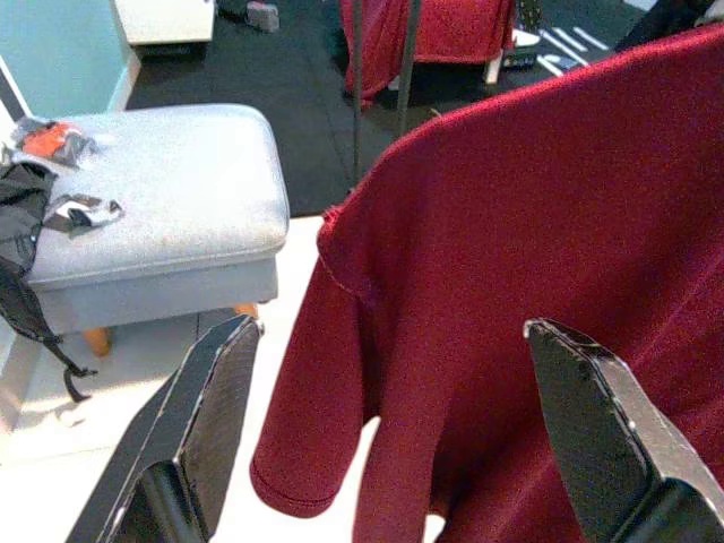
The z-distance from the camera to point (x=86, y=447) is 89.3 centimetres.
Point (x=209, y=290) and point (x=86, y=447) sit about 39.5 centimetres from each other.
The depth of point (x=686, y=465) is 6.6 centimetres.
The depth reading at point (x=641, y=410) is 7.4 centimetres.
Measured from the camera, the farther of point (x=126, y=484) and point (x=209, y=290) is point (x=209, y=290).
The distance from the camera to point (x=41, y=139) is 95.8 centimetres.
